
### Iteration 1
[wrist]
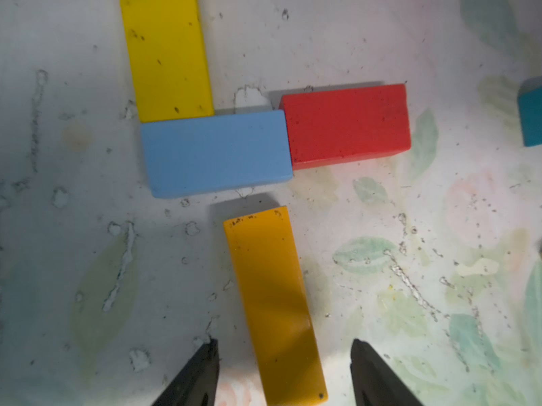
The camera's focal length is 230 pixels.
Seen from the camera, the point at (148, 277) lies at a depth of 108 millimetres.
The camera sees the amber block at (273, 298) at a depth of 94 millimetres.
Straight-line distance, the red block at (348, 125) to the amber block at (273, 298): 78 millimetres.

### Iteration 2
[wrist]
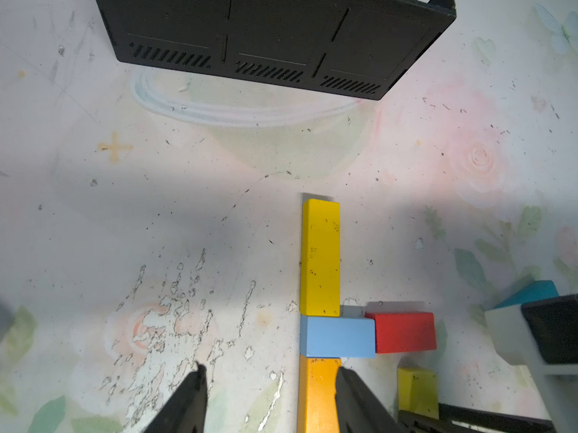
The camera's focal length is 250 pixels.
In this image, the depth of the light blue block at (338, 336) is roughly 199 millimetres.
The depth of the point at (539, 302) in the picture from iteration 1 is 128 millimetres.

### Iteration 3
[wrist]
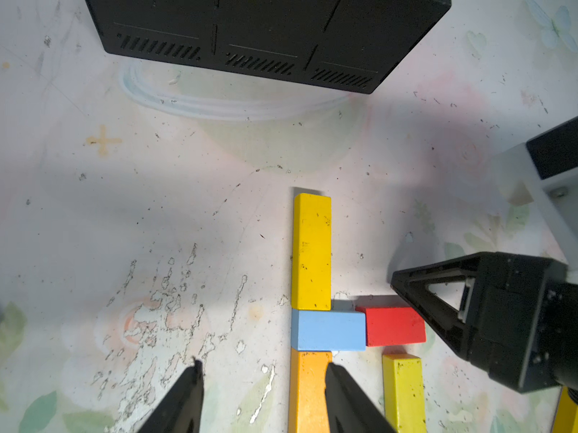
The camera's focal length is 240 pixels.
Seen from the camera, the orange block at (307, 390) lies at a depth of 180 millimetres.
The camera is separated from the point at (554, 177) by 155 millimetres.
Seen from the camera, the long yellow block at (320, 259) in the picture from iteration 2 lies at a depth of 209 millimetres.
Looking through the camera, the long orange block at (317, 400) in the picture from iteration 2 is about 186 millimetres away.

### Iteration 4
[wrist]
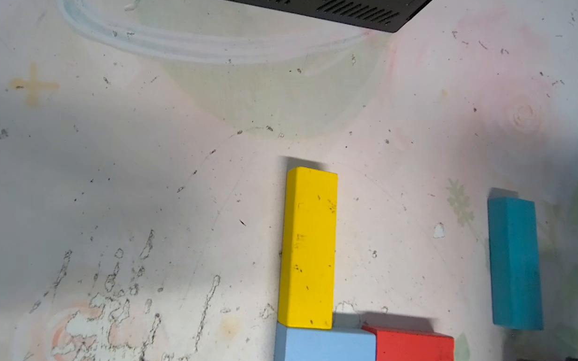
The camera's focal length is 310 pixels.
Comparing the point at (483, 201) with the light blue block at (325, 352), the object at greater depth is the point at (483, 201).

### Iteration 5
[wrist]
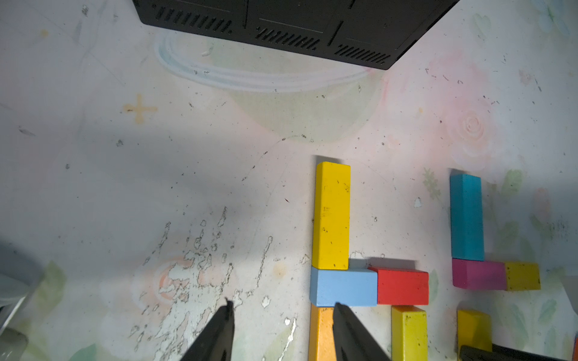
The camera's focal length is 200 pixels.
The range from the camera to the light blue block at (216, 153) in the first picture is 97 millimetres.
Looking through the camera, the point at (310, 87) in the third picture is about 248 millimetres away.
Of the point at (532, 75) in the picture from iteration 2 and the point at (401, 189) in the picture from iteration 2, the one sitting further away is the point at (532, 75) in the picture from iteration 2.
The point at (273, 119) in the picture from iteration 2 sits 237 millimetres from the camera.
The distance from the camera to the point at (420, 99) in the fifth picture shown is 244 millimetres.
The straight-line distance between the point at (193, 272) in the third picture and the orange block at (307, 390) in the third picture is 120 millimetres.
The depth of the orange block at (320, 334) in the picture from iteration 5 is 168 millimetres.
